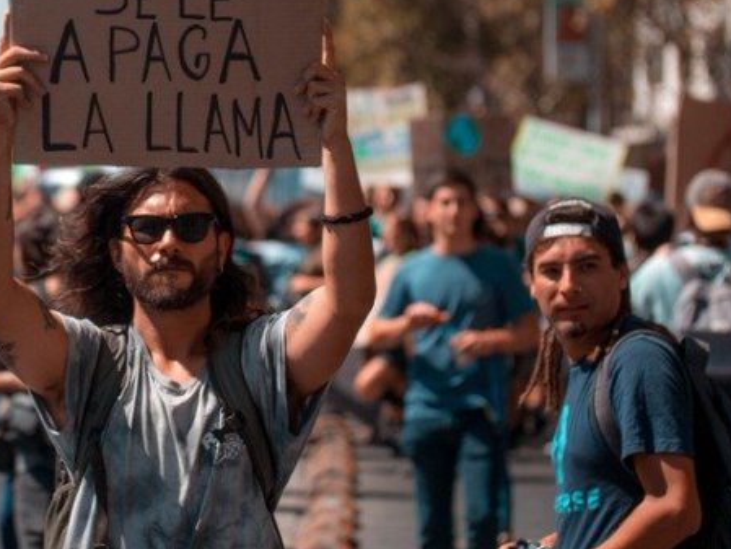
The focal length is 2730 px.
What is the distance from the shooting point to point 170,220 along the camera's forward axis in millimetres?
4718

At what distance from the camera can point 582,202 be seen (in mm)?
5636

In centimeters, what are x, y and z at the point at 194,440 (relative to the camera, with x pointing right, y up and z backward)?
(-29, -28, -460)

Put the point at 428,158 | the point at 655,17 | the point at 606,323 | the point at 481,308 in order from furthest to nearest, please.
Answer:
1. the point at 655,17
2. the point at 428,158
3. the point at 481,308
4. the point at 606,323

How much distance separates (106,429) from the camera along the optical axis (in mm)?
4651

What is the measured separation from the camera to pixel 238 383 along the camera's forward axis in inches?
184

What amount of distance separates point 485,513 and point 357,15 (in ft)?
158

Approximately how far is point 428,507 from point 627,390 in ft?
19.0

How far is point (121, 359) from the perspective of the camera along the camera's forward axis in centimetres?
473

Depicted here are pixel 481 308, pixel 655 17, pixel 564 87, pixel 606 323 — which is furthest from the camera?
pixel 564 87

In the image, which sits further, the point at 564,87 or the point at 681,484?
the point at 564,87

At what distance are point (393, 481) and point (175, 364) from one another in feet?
47.0

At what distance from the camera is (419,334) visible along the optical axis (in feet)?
36.6

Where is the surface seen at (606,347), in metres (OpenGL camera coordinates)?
(0.48, -0.15, -5.50)

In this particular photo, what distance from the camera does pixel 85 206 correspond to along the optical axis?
506 cm

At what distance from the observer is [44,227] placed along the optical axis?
36.1 ft

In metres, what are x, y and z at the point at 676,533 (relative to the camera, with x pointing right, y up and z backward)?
(0.58, -0.48, -5.20)

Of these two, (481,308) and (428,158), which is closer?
(481,308)

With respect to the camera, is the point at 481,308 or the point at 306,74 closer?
the point at 306,74

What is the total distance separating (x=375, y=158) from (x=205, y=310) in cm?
2104

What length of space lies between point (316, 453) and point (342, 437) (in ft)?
5.58

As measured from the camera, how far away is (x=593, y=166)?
86.1ft

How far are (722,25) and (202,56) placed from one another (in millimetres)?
34145
